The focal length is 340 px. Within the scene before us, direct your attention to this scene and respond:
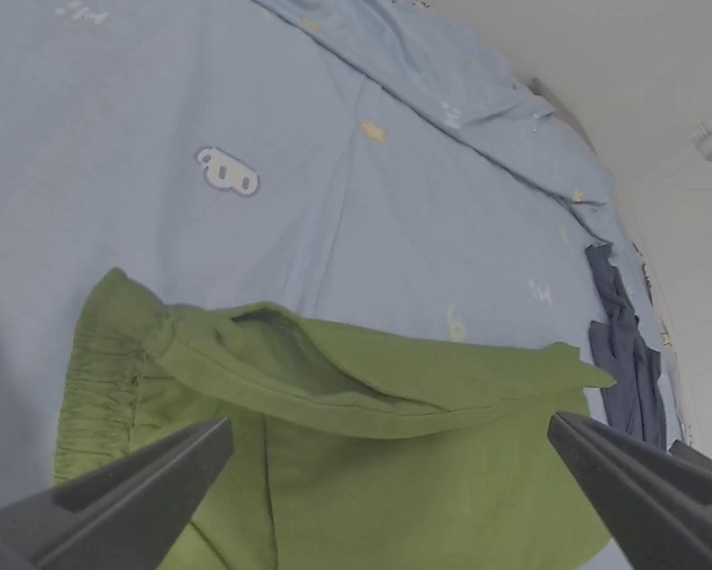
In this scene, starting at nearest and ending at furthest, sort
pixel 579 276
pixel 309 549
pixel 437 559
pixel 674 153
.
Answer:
pixel 309 549
pixel 437 559
pixel 579 276
pixel 674 153

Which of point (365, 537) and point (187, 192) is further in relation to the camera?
point (187, 192)

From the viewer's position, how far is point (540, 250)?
49.1 centimetres

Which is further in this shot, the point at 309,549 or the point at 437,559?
the point at 437,559

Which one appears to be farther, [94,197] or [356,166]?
[356,166]

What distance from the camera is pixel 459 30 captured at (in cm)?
57.0

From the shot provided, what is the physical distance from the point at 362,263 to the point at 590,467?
0.23m

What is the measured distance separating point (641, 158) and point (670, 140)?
132 millimetres

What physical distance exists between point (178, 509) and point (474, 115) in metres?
0.56

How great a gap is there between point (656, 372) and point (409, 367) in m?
0.73

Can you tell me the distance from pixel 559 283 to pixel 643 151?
1055 millimetres

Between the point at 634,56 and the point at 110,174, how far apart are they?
1855mm

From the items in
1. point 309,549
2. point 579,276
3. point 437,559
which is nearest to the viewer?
point 309,549

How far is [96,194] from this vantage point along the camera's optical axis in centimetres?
18.5

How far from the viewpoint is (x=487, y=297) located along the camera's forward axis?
36.1cm

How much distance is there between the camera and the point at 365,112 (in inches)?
14.80

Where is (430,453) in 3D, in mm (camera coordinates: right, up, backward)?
(46, -109, -208)

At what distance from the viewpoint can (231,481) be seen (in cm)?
14.2

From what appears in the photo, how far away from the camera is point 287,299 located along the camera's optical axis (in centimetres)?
23.3

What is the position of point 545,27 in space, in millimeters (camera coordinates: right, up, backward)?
(763, 1050, -1050)

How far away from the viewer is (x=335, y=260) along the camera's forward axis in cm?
26.9

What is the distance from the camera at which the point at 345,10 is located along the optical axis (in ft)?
1.30

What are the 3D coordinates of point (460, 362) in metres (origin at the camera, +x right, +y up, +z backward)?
(0.076, -0.058, -0.244)
